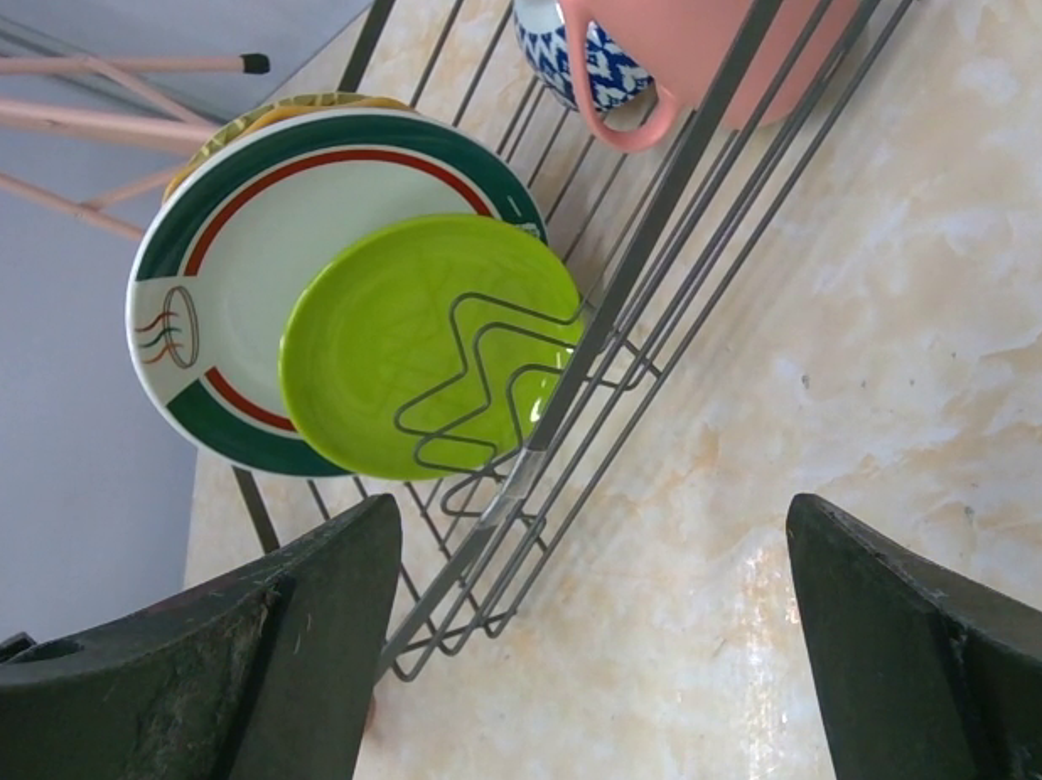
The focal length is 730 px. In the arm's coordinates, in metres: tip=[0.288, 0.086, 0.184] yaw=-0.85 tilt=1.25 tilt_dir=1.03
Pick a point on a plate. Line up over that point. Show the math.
Plate: pixel (338, 174)
Spot straight below the gripper: (910, 549)
Offset right in the picture ≈ -0.176 m
Offset up in the picture ≈ 0.162 m
Picture right, in the arm's axes = (cos(yaw), sin(yaw)) = (cos(-0.85), sin(-0.85)) = (0.660, -0.751)
Picture up, in the arm's axes = (-sin(yaw), cos(yaw)) = (0.751, 0.660)
Move = offset right * picture right + offset up * picture up = -0.176 * (0.660, -0.751) + 0.162 * (0.751, 0.660) = (0.006, 0.239) m
Goal = tip + move = (0.288, 0.086) + (0.006, 0.239) = (0.294, 0.325) m
Distance to move = sqrt(0.006^2 + 0.239^2) = 0.239 m
Lined up before moving (within 0.02 m)? 0.239 >= 0.02, so no
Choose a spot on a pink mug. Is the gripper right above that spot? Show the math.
Pink mug: pixel (675, 32)
Spot straight below the gripper: (910, 549)
Offset right in the picture ≈ -0.027 m
Offset up in the picture ≈ 0.180 m
Picture right, in the arm's axes = (cos(yaw), sin(yaw)) = (cos(-0.85), sin(-0.85)) = (0.660, -0.751)
Picture up, in the arm's axes = (-sin(yaw), cos(yaw)) = (0.751, 0.660)
Move = offset right * picture right + offset up * picture up = -0.027 * (0.660, -0.751) + 0.180 * (0.751, 0.660) = (0.117, 0.139) m
Goal = tip + move = (0.288, 0.086) + (0.117, 0.139) = (0.405, 0.225) m
Distance to move = sqrt(0.117^2 + 0.139^2) = 0.182 m
Lined up (within 0.02 m)? 0.182 >= 0.02, so no
